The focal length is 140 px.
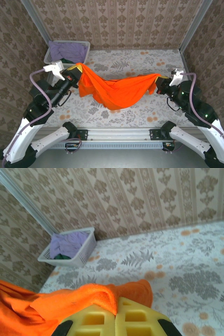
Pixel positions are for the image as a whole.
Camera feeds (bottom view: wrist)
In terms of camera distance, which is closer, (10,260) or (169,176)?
(169,176)

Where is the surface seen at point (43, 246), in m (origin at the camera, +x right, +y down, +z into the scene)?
(-0.471, -0.039, 0.922)

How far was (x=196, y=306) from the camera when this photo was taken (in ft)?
1.310

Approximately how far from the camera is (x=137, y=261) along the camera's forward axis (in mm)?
621

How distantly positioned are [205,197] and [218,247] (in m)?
0.217

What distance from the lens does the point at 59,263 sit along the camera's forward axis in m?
0.797

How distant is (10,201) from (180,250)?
926mm

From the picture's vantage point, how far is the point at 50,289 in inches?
29.69

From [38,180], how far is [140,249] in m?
0.640

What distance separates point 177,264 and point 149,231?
0.945 feet

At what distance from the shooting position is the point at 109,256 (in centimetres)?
73.1

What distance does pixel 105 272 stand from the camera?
2.173 feet

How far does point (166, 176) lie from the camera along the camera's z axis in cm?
53.6

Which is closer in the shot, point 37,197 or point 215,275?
point 215,275

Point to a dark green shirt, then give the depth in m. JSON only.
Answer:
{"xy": [62, 256], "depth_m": 0.817}

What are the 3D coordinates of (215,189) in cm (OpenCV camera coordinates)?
(40.1, -24.1, 52.6)

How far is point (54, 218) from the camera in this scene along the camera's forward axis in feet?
2.949
